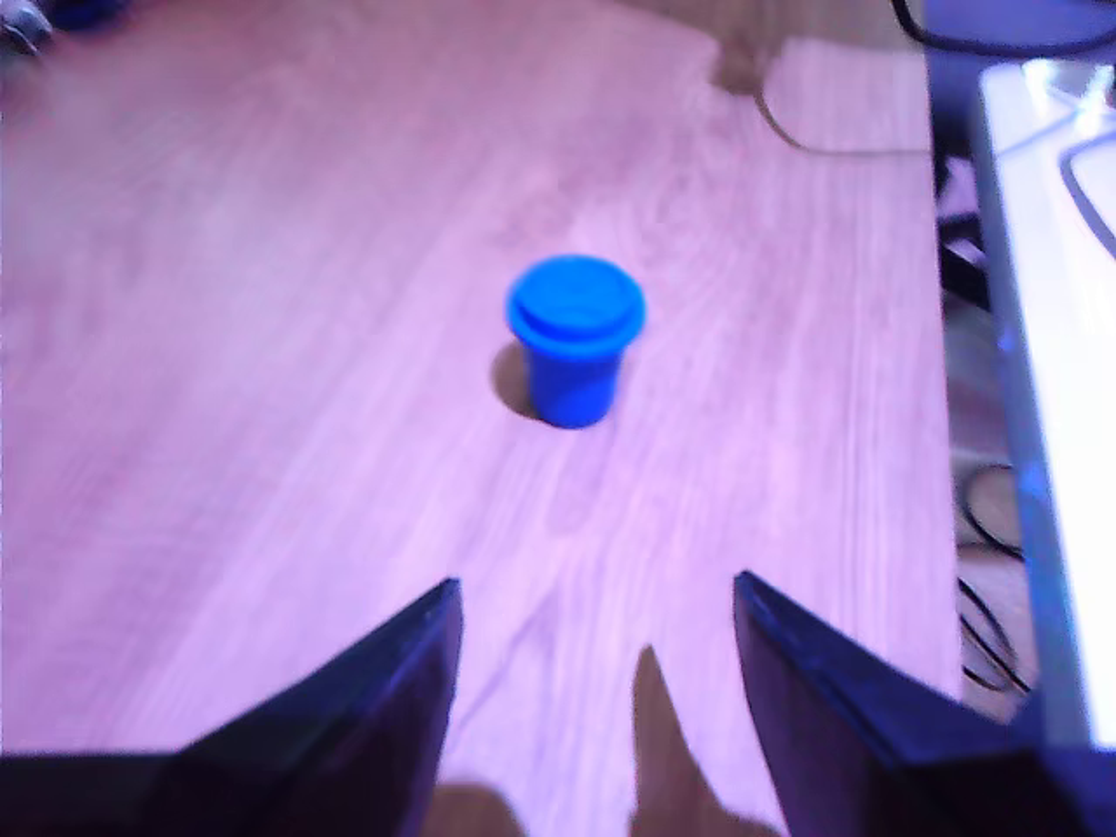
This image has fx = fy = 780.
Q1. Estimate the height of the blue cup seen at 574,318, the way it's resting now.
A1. 1.6 inches

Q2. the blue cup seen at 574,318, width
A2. 1.2 inches

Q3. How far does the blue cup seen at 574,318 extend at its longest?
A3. 1.8 inches

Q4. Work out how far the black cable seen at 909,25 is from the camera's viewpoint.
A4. 15.5 inches

